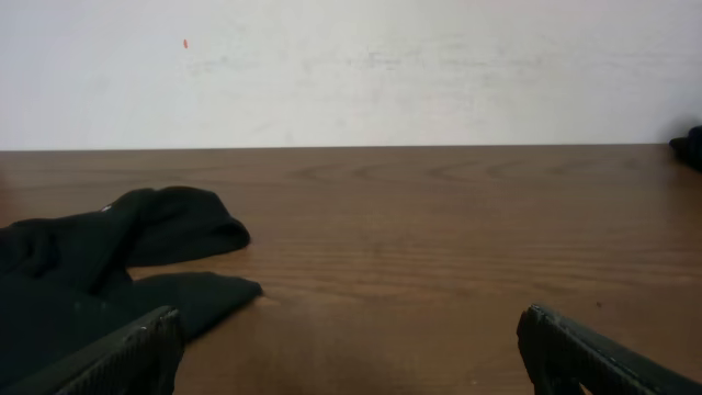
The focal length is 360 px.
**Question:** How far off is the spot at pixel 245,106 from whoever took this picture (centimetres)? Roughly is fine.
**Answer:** 58 cm.

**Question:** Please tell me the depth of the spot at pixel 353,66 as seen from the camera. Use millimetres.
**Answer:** 555 mm.

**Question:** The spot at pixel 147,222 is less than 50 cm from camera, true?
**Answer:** Yep.

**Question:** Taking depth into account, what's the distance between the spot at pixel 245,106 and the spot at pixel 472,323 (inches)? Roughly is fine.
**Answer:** 18 in.

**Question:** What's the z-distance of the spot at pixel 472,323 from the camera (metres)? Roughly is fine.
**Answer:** 0.30 m.

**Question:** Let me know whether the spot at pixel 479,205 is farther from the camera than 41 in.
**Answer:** Nope.

